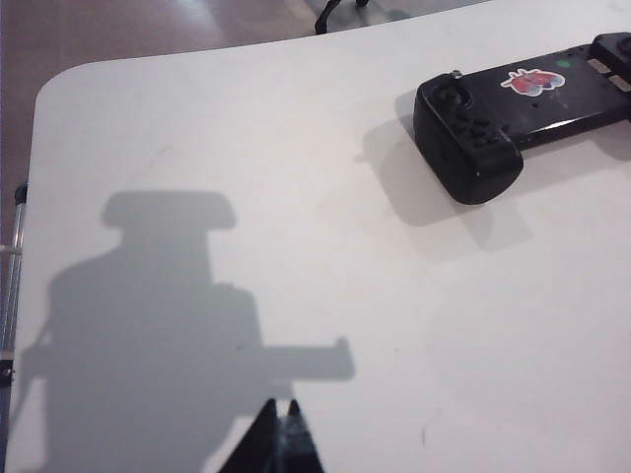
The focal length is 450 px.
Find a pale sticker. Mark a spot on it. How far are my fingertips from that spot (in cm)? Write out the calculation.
Where the fingertips would meet: at (280, 416), depth ≈ 9.5 cm
Pale sticker: at (530, 82), depth ≈ 35.8 cm
Ahead = object depth - fingertip depth = 35.8 - 9.5 = 26.3 cm
Right of the fingertips ≈ 17.4 cm
Down from the fingertips ≈ -16.2 cm
Distance = √(ahead² + right² + down²) = √(26.3² + 17.4² + (-16.2)²) = 35.5 cm
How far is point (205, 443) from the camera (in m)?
0.241
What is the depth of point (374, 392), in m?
0.254
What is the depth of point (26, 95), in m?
1.562
